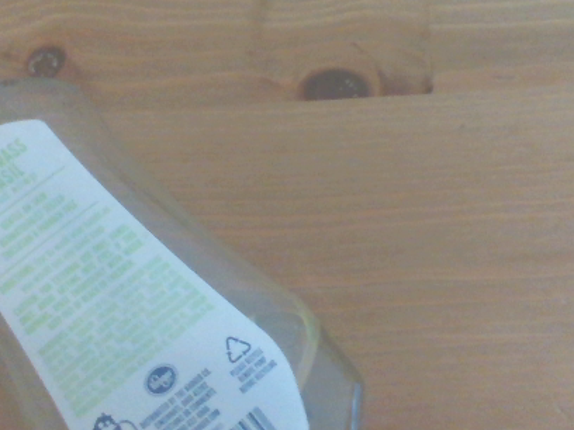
Q: How much distance separates the camera from the sanitizer at (121, 328)? A rough figure will do. Write numbers in words.
A: nineteen centimetres
Q: I want to know how far the point at (552, 49) is from the camera. A rough figure will do. Write numbers in words.
A: twenty-four centimetres
Q: What's the camera depth reading for the point at (349, 80)? A rough figure will do. Write numbers in words.
A: twenty-four centimetres
Q: Tell me how far into the scene the point at (449, 0) sits, measured from the camera. A rough figure will do. Write numbers in words.
A: twenty-four centimetres
Q: closest to cam between the point at (131, 266) and the point at (307, 100)?
A: the point at (131, 266)
Q: How much distance separates the camera from the point at (387, 87)? A rough figure will do. Write numbers in words.
A: twenty-four centimetres
